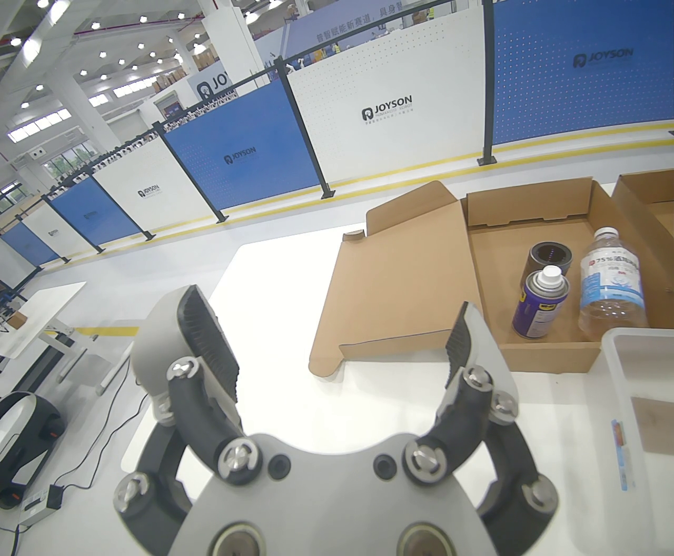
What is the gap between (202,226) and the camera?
10.904ft

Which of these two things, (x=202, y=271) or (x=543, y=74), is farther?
(x=202, y=271)

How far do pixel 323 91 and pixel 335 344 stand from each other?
7.701ft

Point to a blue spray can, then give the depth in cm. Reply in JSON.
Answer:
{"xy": [539, 303], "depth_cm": 28.3}

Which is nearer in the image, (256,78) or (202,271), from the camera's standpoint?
(256,78)

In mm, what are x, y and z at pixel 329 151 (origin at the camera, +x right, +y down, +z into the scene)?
(-28, -1322, 2384)

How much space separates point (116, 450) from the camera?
53.59 inches

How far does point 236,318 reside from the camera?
0.565 metres

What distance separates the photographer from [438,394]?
332mm

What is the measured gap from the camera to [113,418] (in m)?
1.531

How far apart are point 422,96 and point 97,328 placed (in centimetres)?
378.6

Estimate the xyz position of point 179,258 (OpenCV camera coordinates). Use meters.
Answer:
(-1.830, -0.366, 2.951)

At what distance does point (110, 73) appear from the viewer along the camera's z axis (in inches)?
133.06

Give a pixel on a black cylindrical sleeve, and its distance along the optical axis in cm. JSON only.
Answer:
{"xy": [549, 258], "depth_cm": 34.2}

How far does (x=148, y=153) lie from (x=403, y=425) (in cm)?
375.8

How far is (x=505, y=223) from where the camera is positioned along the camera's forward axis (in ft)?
1.544

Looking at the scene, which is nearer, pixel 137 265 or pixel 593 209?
pixel 593 209

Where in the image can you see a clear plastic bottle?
(610,288)

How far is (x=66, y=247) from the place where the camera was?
15.188ft

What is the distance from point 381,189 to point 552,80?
1452mm
